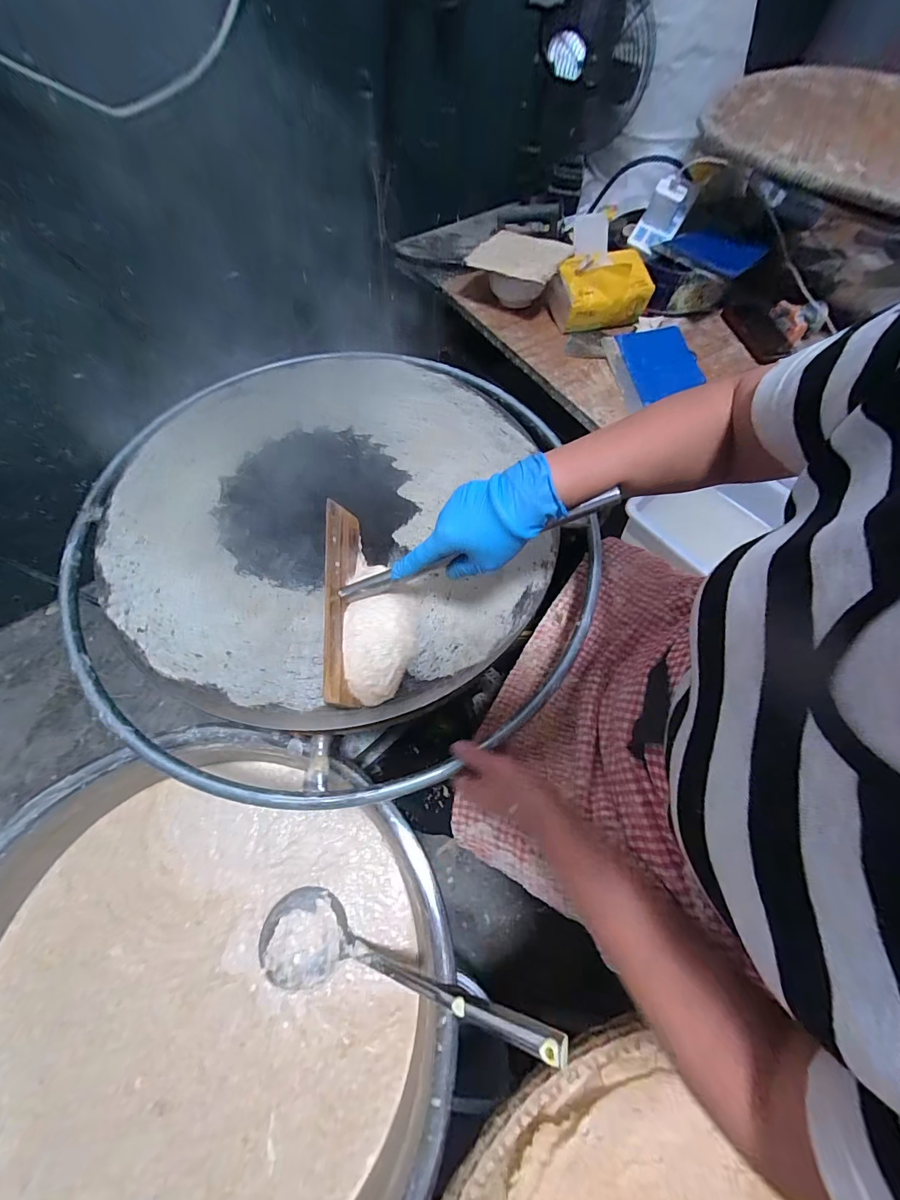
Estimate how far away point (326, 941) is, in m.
0.441
